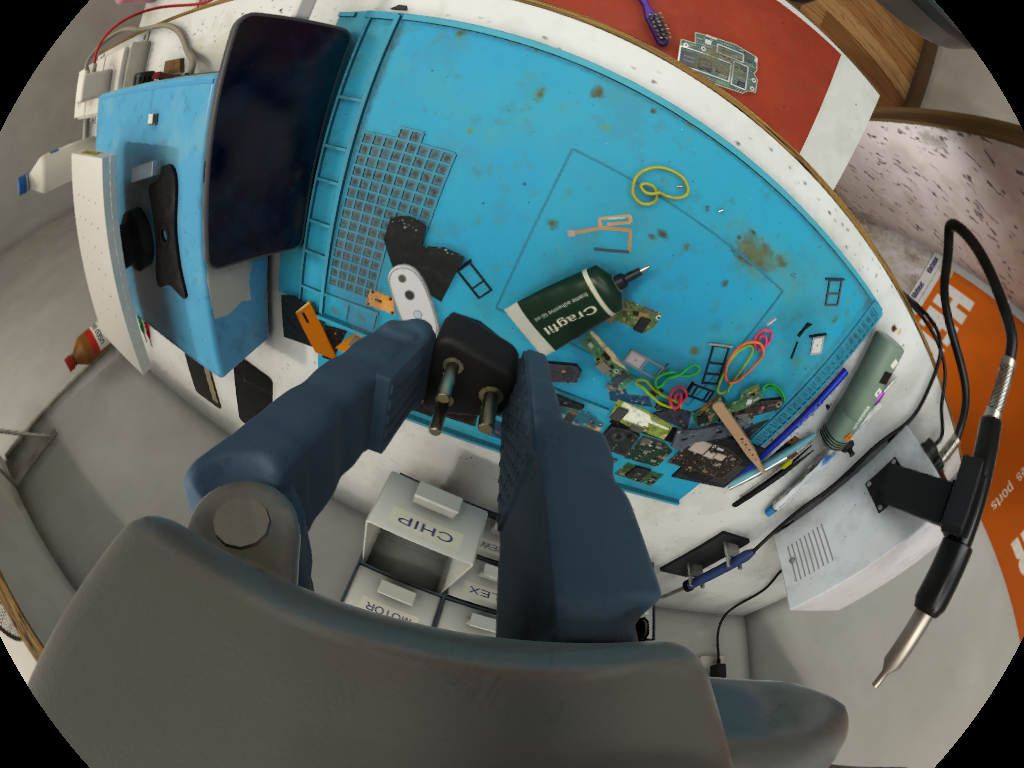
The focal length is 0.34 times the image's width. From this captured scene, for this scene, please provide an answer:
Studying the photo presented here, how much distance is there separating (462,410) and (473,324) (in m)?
0.035

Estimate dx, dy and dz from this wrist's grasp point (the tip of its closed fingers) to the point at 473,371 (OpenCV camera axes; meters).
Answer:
(-0.014, -0.004, -0.019)

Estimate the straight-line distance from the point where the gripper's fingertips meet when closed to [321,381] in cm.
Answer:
8.3

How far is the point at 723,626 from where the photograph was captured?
54.8 cm

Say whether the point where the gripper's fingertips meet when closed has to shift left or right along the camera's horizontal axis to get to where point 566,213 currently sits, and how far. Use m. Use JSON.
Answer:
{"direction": "right", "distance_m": 0.033}

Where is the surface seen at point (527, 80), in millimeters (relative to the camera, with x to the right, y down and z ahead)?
(9, -173, 142)

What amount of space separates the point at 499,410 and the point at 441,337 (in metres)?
0.039

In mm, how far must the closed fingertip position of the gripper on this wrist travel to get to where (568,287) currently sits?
91

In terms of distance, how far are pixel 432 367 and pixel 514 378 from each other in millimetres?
31

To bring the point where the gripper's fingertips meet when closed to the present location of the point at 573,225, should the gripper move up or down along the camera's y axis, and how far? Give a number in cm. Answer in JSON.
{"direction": "up", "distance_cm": 9.6}

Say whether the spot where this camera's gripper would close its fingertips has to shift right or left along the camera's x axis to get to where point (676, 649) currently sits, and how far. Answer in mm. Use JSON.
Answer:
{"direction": "right", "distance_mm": 22}

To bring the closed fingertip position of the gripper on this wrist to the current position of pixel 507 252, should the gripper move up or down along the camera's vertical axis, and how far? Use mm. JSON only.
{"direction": "up", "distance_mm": 84}

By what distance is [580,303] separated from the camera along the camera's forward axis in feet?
0.676

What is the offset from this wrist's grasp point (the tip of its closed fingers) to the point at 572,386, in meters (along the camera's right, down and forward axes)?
(0.048, 0.003, 0.121)

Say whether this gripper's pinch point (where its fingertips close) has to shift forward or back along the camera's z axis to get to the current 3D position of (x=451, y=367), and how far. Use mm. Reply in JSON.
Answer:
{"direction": "back", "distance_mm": 26}

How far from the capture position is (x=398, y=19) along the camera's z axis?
0.117 meters

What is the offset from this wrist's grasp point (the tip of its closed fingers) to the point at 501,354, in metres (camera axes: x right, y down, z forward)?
(-0.003, -0.010, -0.017)

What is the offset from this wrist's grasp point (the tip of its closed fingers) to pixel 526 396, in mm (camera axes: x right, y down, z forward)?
(5, 5, -41)

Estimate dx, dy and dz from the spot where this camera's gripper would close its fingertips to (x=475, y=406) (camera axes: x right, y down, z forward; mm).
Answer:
(-14, 10, -8)

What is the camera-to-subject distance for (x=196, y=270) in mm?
166
